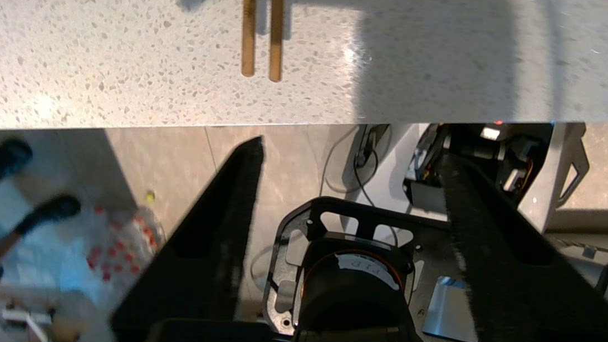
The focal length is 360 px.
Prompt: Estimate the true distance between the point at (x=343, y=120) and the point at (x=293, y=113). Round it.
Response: 4 centimeters

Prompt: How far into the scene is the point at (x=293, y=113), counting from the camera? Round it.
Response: 27 centimeters

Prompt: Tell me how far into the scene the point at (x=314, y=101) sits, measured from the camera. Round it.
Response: 26 centimeters

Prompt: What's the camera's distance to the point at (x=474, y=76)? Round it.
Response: 24 centimeters

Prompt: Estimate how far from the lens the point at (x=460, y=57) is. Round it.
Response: 23 centimeters

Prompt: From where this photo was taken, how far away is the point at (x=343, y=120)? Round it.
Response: 26 centimeters

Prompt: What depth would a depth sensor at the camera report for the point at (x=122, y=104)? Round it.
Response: 28 centimeters

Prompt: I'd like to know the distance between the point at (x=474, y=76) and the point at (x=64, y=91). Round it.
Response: 30 centimeters

